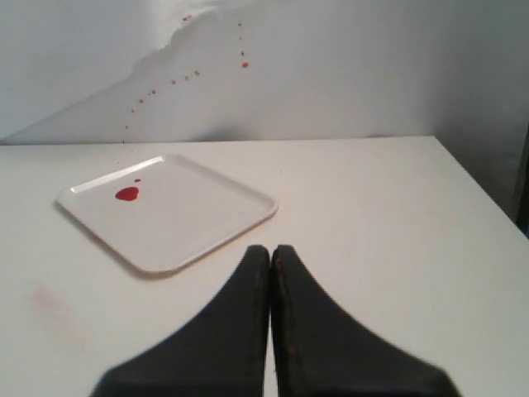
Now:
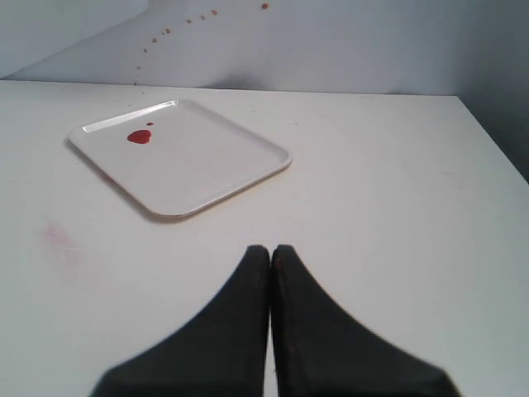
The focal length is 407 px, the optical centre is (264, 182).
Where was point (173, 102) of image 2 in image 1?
[160, 158]
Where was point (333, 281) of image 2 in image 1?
hidden
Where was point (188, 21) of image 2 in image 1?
[173, 82]
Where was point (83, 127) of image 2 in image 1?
[72, 188]
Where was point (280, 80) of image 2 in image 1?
[264, 130]
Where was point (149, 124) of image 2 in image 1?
[136, 181]
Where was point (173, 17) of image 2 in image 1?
[158, 79]
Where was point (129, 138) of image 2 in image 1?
[117, 196]
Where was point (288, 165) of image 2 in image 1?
[274, 212]
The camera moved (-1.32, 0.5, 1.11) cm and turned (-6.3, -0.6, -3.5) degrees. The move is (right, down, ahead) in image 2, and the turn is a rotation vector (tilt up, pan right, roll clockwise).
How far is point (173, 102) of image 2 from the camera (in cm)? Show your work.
Match in image 1: (160, 158)
Lens distortion: small
Without the rotation = (160, 158) rotated by (6.3, 0.6, 3.5) degrees = (166, 106)
Shift in x = 166 - 173 = -7 px, too small to triangulate
Depth ≈ 69.6 cm
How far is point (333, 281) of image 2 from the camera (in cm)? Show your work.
Match in image 1: hidden, so can't triangulate
Depth ≈ 36.4 cm
